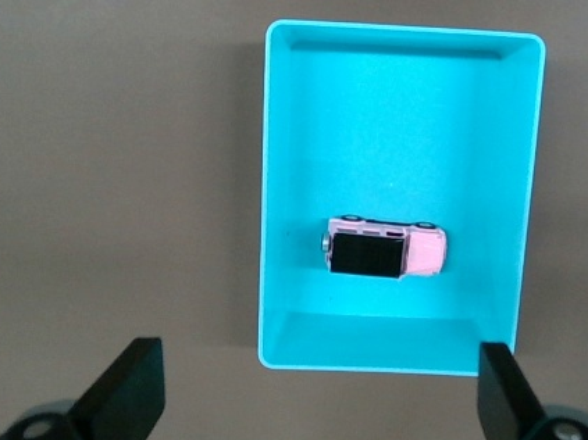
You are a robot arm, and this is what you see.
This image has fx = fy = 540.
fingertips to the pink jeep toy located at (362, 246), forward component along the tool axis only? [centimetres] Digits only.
36
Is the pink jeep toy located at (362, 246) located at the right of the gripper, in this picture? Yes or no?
Yes.
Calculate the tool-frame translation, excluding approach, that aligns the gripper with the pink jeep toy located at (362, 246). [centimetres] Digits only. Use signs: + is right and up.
2, -7
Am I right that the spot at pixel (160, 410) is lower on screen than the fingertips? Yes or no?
Yes.
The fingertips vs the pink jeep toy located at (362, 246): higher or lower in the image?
Lower.
